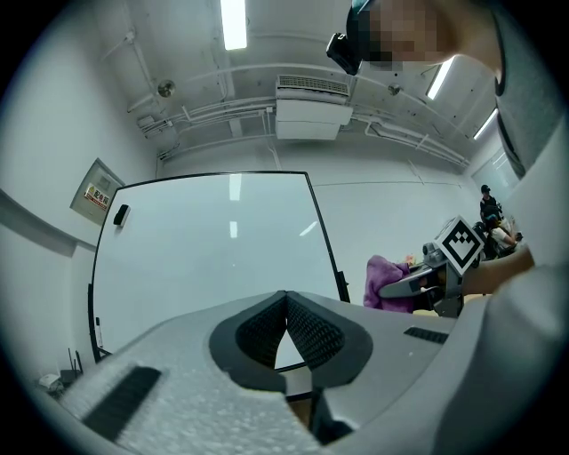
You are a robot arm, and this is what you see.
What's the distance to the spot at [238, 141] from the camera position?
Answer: about 185 centimeters
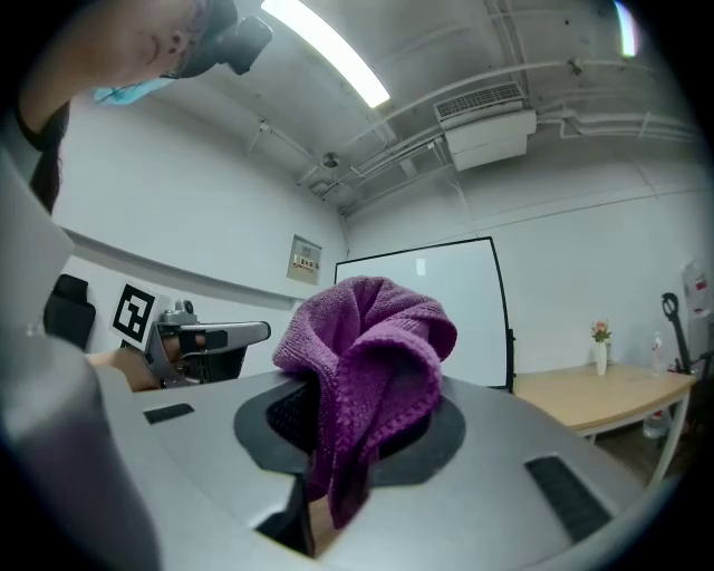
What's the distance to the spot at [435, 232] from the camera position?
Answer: about 186 centimeters
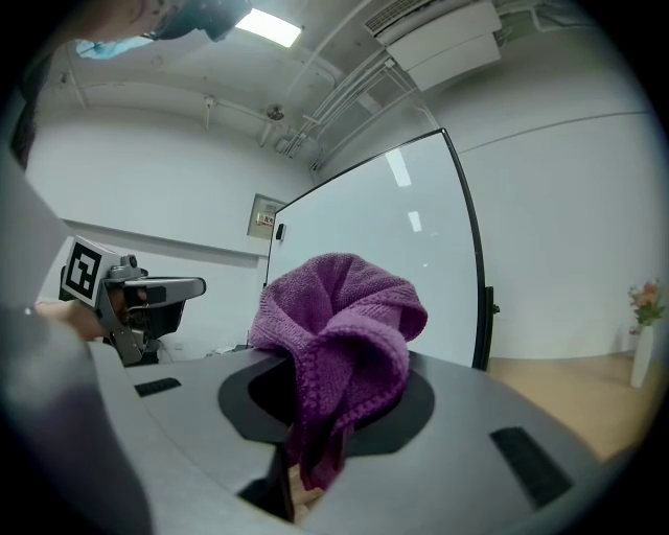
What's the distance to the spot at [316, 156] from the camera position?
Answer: about 221 centimeters
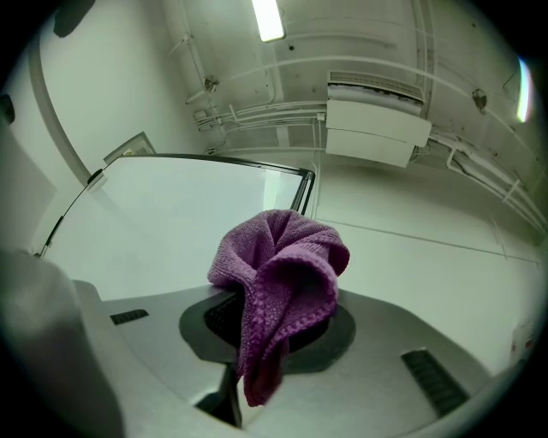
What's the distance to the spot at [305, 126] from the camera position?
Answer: about 142 centimeters
